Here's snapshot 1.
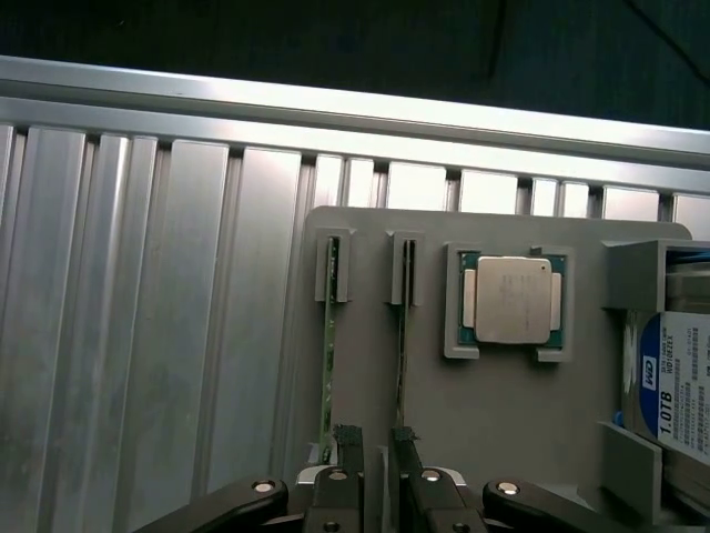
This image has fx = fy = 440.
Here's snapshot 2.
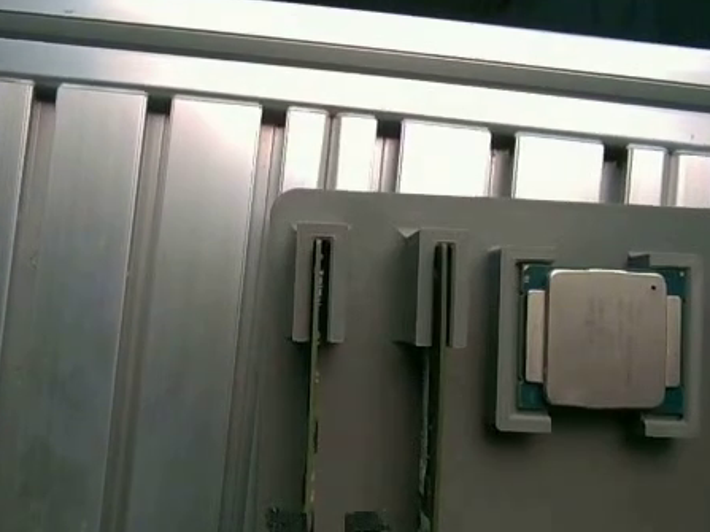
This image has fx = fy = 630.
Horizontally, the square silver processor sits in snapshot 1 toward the right.
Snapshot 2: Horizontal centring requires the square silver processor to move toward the left.
